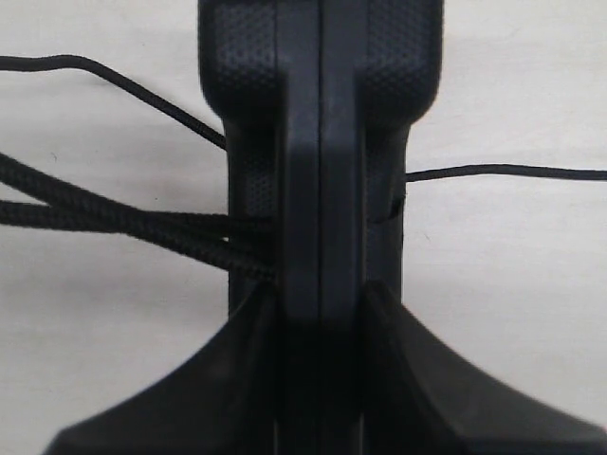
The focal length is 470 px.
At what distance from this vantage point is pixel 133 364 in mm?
327

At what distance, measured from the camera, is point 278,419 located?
0.11 metres

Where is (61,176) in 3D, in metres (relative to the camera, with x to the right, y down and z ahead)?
(-0.166, -0.022, 0.324)

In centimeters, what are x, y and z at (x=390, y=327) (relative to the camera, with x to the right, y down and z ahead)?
(1.7, 2.3, 9.1)

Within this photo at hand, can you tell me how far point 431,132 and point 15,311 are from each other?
12.29 inches

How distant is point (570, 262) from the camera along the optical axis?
31.8 cm

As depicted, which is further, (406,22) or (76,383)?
(76,383)

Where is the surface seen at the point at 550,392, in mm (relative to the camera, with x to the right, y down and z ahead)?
(169, 126, 321)

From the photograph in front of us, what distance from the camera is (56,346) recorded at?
1.076ft

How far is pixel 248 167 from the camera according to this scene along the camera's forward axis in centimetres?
13.3

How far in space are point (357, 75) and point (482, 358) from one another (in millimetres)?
275

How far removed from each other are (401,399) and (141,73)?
0.30 metres

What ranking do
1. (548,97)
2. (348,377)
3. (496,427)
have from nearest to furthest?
(496,427)
(348,377)
(548,97)

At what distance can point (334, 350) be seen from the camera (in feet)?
0.35

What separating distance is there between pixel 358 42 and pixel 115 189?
25.9 cm

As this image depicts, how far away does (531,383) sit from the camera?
0.32 m

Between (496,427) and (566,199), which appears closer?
(496,427)

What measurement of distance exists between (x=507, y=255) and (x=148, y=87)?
270mm

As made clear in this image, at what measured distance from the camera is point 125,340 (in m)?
0.33

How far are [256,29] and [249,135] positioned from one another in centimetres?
2.9

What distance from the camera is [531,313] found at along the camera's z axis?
0.32 metres

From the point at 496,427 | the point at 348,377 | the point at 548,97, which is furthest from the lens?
the point at 548,97
